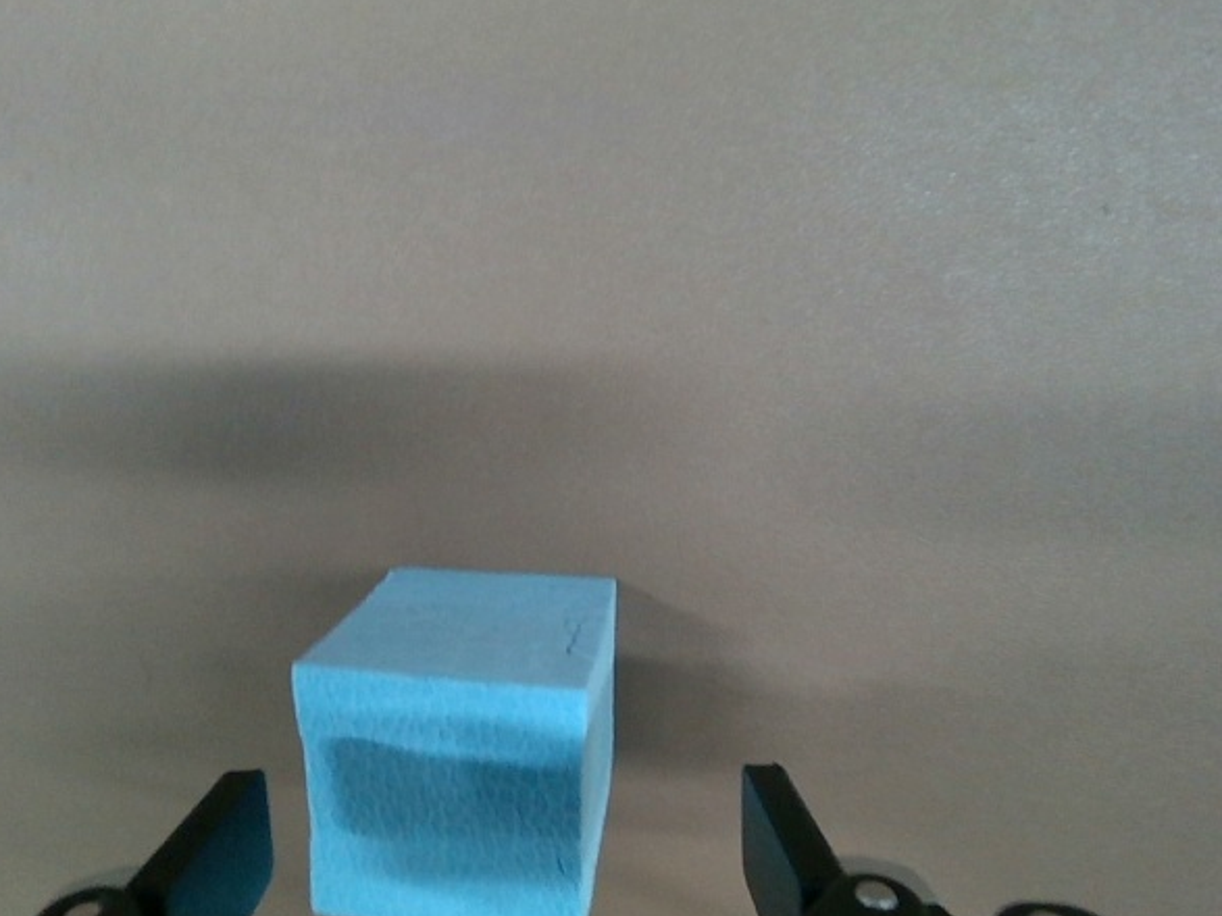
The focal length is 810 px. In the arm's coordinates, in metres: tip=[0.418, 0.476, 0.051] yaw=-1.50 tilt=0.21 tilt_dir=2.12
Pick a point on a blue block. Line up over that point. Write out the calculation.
Blue block: at (456, 700)
Going straight down, the gripper lands at: (508, 787)
Error right in the image ≈ -0.004 m
Error up in the image ≈ 0.026 m
Image right, in the arm's axes = (cos(yaw), sin(yaw)) = (cos(-1.50), sin(-1.50)) = (0.071, -0.997)
Image up, in the arm's axes = (-sin(yaw), cos(yaw)) = (0.997, 0.071)
Move = error right · image right + error up · image up = -0.004 · (0.071, -0.997) + 0.026 · (0.997, 0.071) = (0.026, 0.006) m
Goal = tip + move = (0.418, 0.476) + (0.026, 0.006) = (0.444, 0.482) m
Length of the move = √(0.026² + 0.006²) = 0.027 m
Lined up before moving (within 0.02 m)? 0.027 ≥ 0.02, so no
